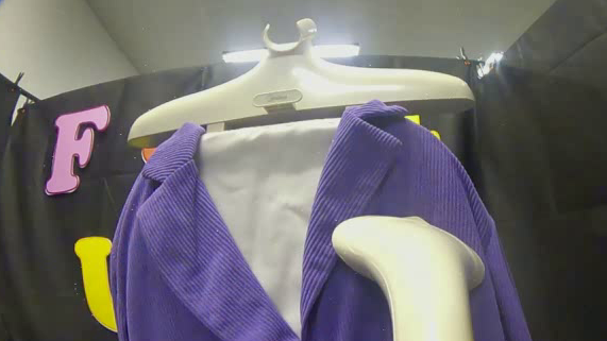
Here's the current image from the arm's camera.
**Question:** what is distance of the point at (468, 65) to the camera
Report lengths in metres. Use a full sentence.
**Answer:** The distance between the lens and the point at (468, 65) is 1.181 m.

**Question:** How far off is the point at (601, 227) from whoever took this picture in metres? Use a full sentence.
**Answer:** As far as I can tell, the point at (601, 227) is 0.472 m from the camera.

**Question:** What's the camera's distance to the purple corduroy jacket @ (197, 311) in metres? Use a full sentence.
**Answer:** The estimated depth of the purple corduroy jacket @ (197, 311) from the camera is 0.231 m.

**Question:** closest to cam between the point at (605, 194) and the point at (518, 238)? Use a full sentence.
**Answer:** Weighing the point at (605, 194) against the point at (518, 238) for camera distance, the nearer is the point at (605, 194).

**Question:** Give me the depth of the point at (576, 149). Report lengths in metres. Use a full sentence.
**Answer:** From where the picture was taken, the point at (576, 149) is about 0.566 m away.

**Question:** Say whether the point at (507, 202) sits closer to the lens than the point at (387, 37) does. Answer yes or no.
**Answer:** yes

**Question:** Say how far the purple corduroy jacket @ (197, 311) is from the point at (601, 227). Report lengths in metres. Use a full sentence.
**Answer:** A straight line from the purple corduroy jacket @ (197, 311) to the point at (601, 227) would be 0.684 m long.

